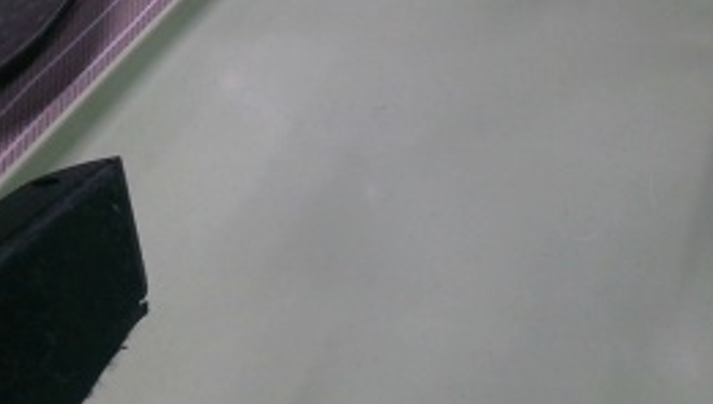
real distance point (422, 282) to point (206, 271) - 7.5 centimeters
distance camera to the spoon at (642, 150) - not found
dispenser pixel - not found
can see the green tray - yes
